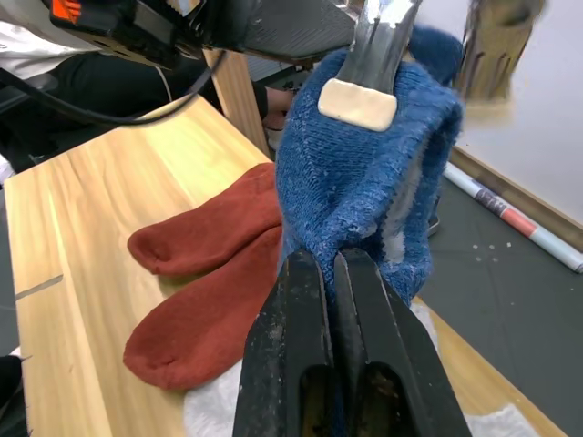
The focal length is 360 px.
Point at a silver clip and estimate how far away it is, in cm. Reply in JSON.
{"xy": [375, 50], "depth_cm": 10.9}
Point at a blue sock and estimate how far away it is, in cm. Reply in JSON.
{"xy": [364, 182], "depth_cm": 10.1}
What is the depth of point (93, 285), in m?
0.335
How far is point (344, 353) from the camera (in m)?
0.066
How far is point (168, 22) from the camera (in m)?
0.134
